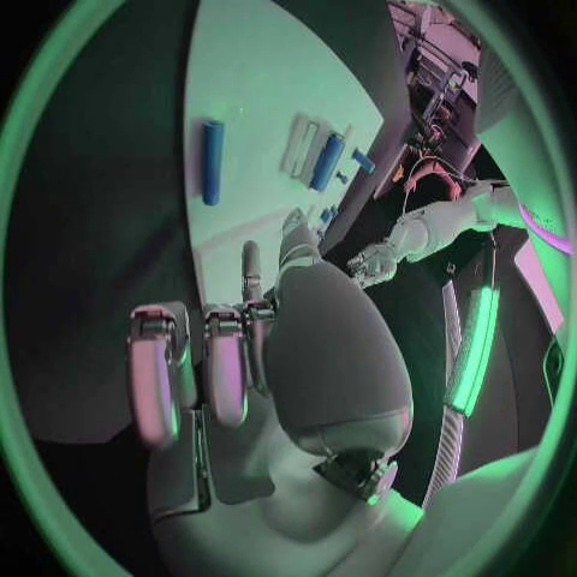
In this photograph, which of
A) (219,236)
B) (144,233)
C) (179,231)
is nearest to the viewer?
(144,233)

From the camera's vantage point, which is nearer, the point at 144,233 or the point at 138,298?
the point at 144,233

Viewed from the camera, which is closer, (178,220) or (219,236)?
(178,220)

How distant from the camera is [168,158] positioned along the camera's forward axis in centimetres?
7.8

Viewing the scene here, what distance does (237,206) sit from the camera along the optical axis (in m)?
0.15

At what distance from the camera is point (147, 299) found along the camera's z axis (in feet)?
0.43

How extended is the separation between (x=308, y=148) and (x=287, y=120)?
0.04 metres

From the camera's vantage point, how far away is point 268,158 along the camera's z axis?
5.54 inches

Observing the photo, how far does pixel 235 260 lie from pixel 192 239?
7.8cm

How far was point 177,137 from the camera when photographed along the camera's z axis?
7.3 cm

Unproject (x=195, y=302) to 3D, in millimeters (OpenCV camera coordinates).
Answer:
(-125, 17, 207)

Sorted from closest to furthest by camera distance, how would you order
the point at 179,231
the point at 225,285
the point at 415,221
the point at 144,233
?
1. the point at 144,233
2. the point at 179,231
3. the point at 225,285
4. the point at 415,221

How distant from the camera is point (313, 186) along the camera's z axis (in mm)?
192

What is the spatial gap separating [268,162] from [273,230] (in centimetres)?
9.9

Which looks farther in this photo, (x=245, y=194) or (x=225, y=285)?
(x=225, y=285)

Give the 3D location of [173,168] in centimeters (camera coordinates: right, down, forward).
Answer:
(-7.7, -6.7, 8.6)

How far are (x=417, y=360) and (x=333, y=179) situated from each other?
1.71 m

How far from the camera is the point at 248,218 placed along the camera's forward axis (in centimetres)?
17.9

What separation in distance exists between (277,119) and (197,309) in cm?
22.2

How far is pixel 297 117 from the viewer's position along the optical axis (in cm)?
12.6

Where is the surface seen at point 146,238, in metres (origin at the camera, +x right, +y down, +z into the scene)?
(-0.111, -0.031, 0.099)

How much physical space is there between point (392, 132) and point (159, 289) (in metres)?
0.60

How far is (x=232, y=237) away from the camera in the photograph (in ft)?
0.59
